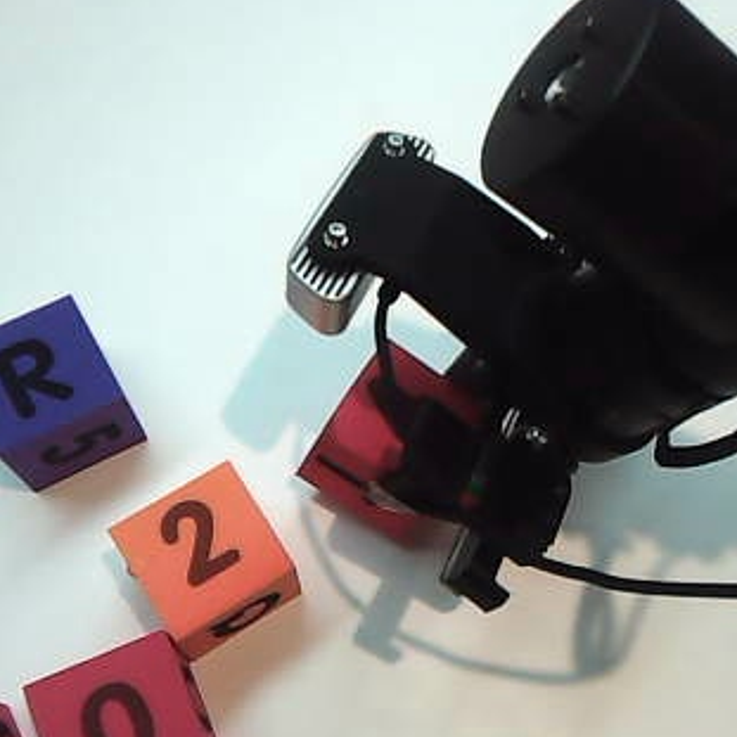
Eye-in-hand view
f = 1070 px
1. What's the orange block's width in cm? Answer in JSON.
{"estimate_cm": 5.0}
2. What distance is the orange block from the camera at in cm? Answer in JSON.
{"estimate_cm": 39.9}
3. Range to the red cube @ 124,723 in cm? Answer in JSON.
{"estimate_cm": 37.5}
